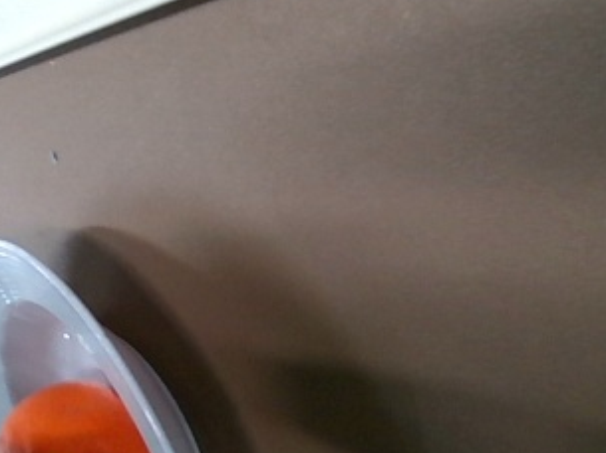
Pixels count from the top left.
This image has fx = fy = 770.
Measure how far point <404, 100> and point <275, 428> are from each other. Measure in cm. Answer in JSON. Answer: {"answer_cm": 12.9}
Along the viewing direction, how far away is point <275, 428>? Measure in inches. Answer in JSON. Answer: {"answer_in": 10.1}
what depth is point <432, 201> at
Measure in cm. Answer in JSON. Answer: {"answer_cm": 17.7}
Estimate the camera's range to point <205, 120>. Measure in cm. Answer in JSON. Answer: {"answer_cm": 22.9}
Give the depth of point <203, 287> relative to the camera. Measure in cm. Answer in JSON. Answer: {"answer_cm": 26.0}
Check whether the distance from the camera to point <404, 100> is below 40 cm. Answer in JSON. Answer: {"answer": true}
